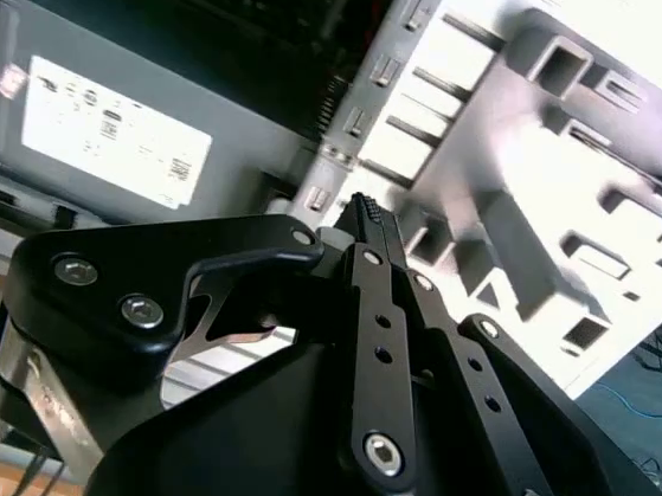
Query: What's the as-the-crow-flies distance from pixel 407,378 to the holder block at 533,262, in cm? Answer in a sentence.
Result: The holder block at 533,262 lies at a distance from pixel 407,378 of about 24 centimeters.
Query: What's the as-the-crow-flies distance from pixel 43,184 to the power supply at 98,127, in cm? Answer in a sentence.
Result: The power supply at 98,127 lies at a distance from pixel 43,184 of about 4 centimeters.
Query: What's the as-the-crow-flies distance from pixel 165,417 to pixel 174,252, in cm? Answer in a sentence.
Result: Pixel 174,252 lies at a distance from pixel 165,417 of about 4 centimeters.
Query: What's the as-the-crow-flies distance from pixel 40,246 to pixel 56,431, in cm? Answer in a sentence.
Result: Pixel 56,431 lies at a distance from pixel 40,246 of about 3 centimeters.
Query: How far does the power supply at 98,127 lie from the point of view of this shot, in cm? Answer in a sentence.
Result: In this image, the depth of the power supply at 98,127 is roughly 21 centimeters.
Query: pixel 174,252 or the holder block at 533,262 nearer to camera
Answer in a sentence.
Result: Comparing how far pixel 174,252 and the holder block at 533,262 are from the camera, the nearer is pixel 174,252.
